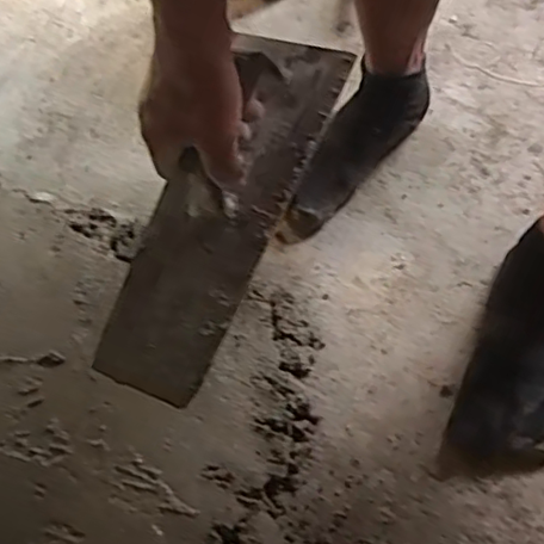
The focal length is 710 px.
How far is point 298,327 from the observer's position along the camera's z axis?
679mm

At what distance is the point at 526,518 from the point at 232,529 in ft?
0.822

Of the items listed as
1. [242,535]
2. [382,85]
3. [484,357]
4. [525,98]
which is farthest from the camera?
[525,98]

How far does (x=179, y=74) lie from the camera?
0.423 meters

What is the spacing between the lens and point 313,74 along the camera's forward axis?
544 mm

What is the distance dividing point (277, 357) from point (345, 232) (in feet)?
0.571

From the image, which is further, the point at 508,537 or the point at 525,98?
the point at 525,98

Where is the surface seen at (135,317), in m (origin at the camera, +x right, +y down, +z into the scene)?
(-0.102, 0.034, 0.531)

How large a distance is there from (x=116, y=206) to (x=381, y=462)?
389 mm

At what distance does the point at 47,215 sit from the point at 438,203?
1.371 feet

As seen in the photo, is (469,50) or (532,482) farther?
(469,50)

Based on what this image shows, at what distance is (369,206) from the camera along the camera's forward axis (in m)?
0.776

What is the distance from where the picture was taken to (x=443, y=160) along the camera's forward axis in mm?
797

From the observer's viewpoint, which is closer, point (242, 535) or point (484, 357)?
point (242, 535)

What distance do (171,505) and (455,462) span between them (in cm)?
24.8

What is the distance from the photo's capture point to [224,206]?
0.528 m

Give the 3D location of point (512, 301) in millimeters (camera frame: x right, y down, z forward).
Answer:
(220, 27, 645)

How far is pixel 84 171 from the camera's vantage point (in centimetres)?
80.8

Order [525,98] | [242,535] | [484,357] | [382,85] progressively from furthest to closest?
1. [525,98]
2. [382,85]
3. [484,357]
4. [242,535]

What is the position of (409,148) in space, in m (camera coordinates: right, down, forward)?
(0.157, -0.140, 0.800)

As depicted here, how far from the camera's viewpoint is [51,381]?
648 mm

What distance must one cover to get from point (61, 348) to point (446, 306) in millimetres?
374

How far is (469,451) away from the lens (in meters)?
0.621
